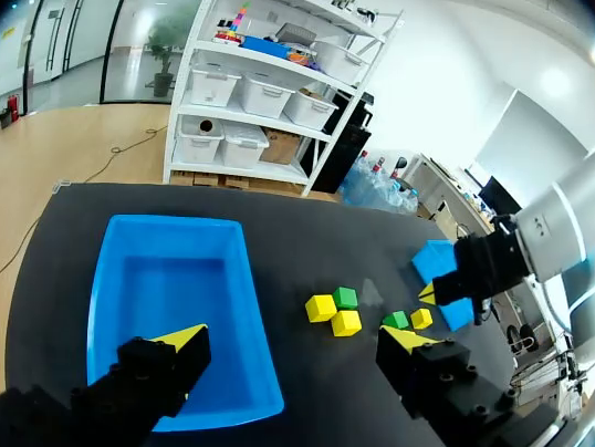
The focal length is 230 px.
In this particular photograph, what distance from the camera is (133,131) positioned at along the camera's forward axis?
5.197 feet

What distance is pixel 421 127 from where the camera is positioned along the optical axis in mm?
2316

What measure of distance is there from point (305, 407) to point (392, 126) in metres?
2.588

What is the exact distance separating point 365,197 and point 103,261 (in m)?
1.923

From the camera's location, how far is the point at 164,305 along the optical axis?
9.38 inches

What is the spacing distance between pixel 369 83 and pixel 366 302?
213.5cm

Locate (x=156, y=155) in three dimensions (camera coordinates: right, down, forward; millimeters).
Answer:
(-1062, -542, 1489)

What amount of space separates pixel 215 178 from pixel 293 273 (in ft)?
4.527

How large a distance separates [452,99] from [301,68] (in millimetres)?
2180

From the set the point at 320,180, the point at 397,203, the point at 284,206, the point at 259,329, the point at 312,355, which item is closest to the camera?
the point at 259,329

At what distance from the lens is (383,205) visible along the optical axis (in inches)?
70.11

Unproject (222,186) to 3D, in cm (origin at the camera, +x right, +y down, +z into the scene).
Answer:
(-51.4, -26.3, 154.6)

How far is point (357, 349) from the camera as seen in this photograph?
0.307 m

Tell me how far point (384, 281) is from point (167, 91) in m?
2.679

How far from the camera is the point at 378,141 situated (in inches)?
91.59

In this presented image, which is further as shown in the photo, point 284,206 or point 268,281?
point 284,206

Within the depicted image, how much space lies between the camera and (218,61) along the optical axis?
1.339m

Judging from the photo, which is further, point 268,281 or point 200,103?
point 200,103

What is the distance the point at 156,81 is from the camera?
180.3 cm

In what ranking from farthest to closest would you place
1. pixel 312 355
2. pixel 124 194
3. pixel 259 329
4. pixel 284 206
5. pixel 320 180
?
pixel 320 180 > pixel 284 206 > pixel 124 194 > pixel 312 355 > pixel 259 329

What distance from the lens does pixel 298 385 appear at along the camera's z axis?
236mm

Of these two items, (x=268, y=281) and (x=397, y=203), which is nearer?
(x=268, y=281)

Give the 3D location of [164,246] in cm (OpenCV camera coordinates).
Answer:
(-17.5, 2.7, 27.0)
